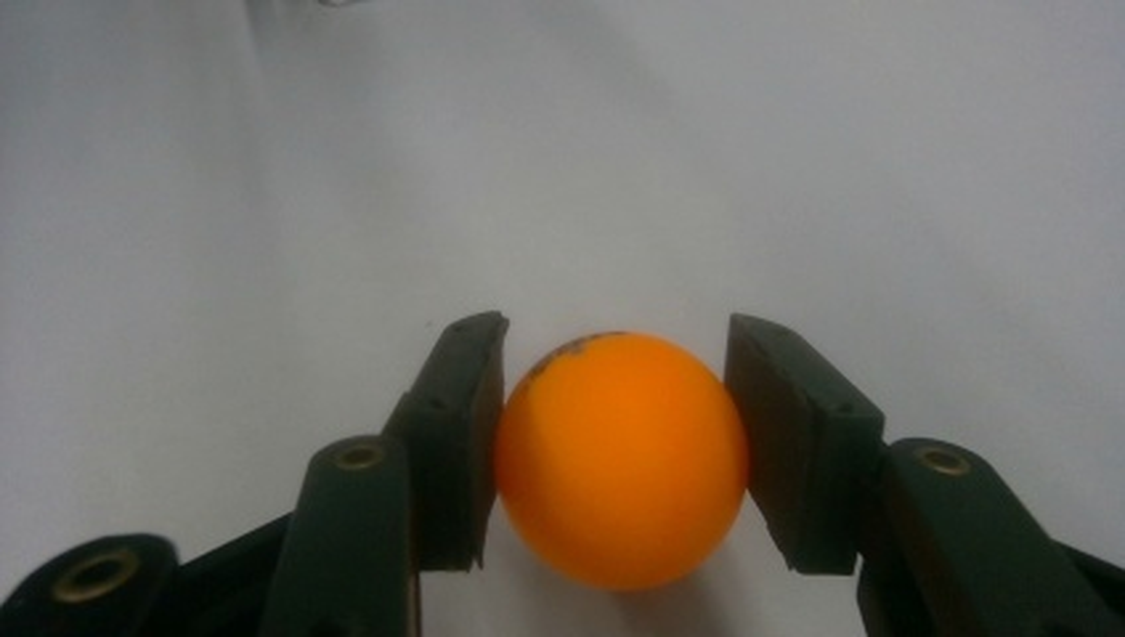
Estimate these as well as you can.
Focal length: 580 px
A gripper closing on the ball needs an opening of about 3.3cm.
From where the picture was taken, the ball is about 6.6cm away.
